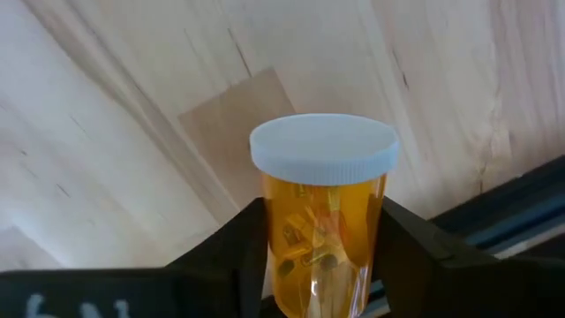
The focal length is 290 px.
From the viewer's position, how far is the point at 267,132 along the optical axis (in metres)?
0.09

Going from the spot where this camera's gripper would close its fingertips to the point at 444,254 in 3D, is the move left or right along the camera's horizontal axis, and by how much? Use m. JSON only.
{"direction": "right", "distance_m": 0.024}

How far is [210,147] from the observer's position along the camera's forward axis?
0.12 m

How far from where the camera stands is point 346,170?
0.07 meters

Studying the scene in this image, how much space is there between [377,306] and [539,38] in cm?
14.1

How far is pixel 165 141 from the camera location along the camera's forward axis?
0.379ft

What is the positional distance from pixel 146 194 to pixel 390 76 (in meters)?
0.12

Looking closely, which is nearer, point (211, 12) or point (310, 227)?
point (310, 227)

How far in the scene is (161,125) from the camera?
11.3 centimetres

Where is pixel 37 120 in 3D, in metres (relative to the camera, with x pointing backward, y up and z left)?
(-0.106, 0.016, 0.094)

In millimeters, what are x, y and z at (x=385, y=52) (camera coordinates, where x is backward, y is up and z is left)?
(-115, 45, -39)

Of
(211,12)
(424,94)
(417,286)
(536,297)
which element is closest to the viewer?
(536,297)

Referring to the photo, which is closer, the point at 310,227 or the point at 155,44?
the point at 310,227

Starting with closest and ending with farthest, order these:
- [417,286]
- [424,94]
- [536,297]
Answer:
1. [536,297]
2. [417,286]
3. [424,94]

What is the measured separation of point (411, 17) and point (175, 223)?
5.19 inches

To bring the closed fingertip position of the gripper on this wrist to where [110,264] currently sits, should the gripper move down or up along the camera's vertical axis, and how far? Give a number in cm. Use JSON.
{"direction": "down", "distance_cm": 2.8}

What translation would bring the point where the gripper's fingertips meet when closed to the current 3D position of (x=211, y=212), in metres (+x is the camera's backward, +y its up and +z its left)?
(-0.021, -0.004, 0.045)

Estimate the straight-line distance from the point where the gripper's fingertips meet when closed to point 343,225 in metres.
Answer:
0.03

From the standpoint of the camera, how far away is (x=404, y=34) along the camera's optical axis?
0.373ft

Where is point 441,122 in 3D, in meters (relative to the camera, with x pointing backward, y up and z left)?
(-0.130, 0.019, -0.070)

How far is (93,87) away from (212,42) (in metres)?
0.05

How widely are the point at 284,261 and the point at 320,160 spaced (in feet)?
0.12

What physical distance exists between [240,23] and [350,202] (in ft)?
0.25

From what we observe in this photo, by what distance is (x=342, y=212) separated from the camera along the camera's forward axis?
79 mm

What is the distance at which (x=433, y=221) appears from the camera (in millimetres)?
148

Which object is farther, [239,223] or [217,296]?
[239,223]

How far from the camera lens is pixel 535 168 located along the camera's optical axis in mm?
146
